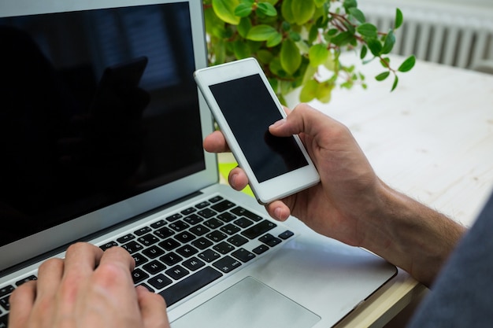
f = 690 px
Query: The spot at pixel 324,245 from the phone screen at 255,125, distance (mm)? A rough figure will do. Digits only.
Result: 124
Query: How much distance separates the camera from the keyboard key at 190,285 (mm)? A rough figure will do. Digits only.
Result: 562
Query: distance camera the white smartphone at 250,129
Answer in mm. A rough figure will do. Digits only.
Result: 619
Query: Where along the depth axis is the phone screen at 255,125, counting from the camera (mm)? A rough figure will do. Digits only.
Result: 623
